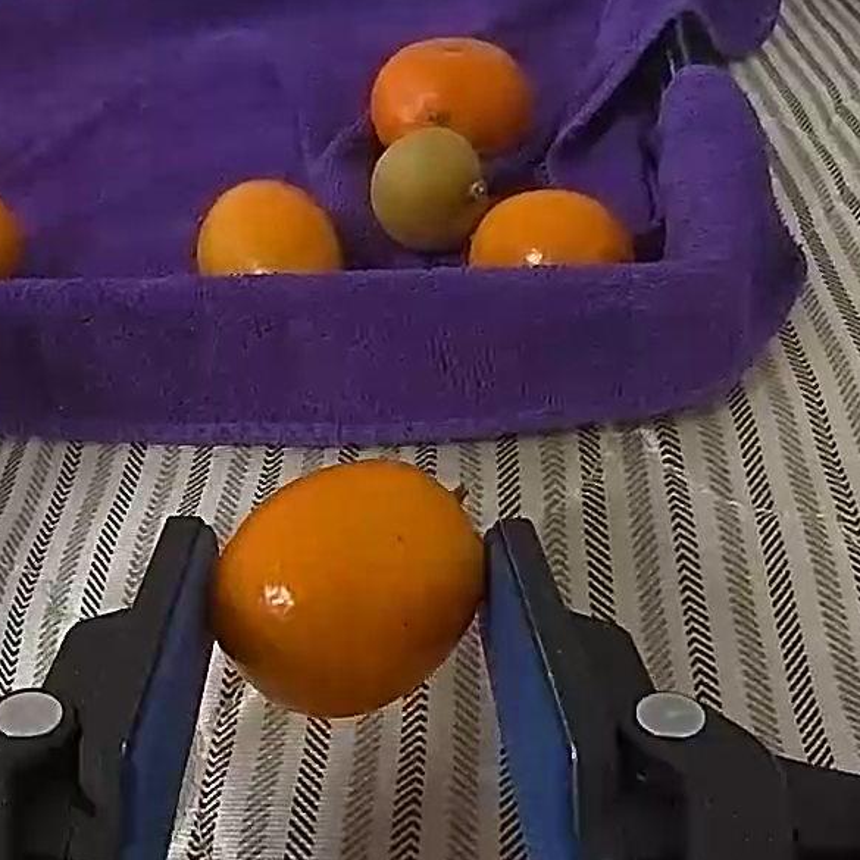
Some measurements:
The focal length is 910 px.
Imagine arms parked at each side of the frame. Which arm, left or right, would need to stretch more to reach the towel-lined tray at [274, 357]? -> Right
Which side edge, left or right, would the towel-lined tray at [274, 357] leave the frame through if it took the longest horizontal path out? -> Right
